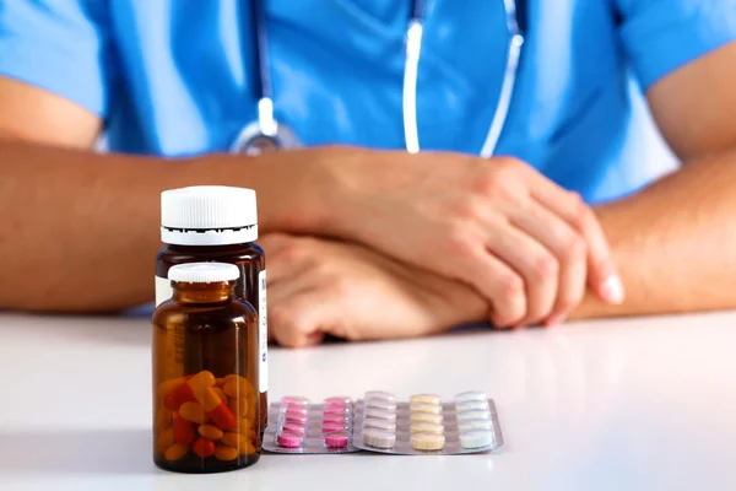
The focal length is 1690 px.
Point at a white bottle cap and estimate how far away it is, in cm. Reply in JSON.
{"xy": [209, 216], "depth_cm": 73.4}
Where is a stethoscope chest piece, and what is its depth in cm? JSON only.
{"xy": [264, 139], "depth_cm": 121.7}
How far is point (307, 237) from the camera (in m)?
1.016
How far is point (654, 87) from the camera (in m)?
1.204
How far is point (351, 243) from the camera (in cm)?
101.8
